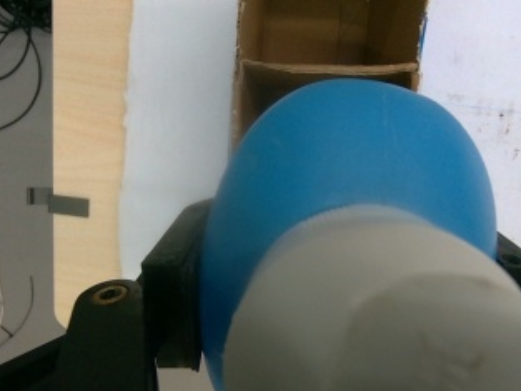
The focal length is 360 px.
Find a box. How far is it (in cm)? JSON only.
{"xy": [308, 40], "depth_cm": 34.2}
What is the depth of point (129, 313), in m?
0.07
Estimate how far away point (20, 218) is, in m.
1.07
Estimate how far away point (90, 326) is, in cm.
7.1
